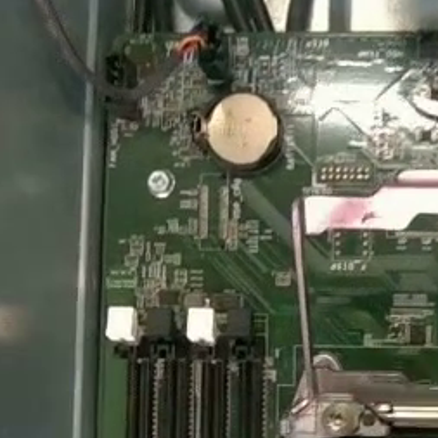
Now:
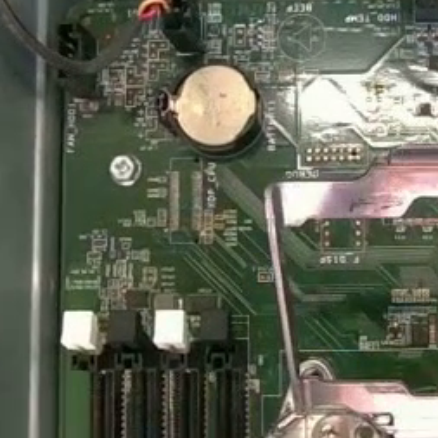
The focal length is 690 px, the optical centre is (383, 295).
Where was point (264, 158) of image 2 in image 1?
[283, 175]
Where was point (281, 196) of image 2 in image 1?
[304, 209]
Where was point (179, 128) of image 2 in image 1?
[209, 148]
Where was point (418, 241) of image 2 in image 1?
[417, 251]
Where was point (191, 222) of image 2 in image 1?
[218, 231]
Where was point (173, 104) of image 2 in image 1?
[206, 127]
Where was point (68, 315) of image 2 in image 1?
[112, 311]
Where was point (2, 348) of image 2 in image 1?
[54, 338]
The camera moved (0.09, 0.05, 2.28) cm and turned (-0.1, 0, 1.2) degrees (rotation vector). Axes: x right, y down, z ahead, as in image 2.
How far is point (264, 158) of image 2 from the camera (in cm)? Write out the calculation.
In image 1: (283, 175)
Lens distortion: small
With the camera's turn undone = (283, 175) rotated by (0.1, 0, -1.2) degrees = (280, 176)
Disparity in y = 176 - 158 = 18 px
Pixels from centre = 176 - 295 = -119 px
Depth = (focal length * move down - pixels from centre * move ahead) / disparity = (690 * 0.05 - (-119) * 2.28) / 18 = (34.5 - (-271.32)) / 18 = 305.82 / 18 = 17.0 cm
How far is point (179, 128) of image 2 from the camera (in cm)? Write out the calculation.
In image 1: (209, 148)
Lens distortion: small
With the camera's turn undone = (209, 148) rotated by (0.1, 0, -1.2) degrees = (206, 150)
Disparity in x = 206 - 179 = 27 px
Pixels from centre = 206 - 383 = -177 px
Depth = (focal length * move right - pixels from centre * move ahead) / disparity = (690 * 0.09 - (-177) * 2.28) / 27 = (62.1 - (-403.56)) / 27 = 465.66 / 27 = 17.2 cm
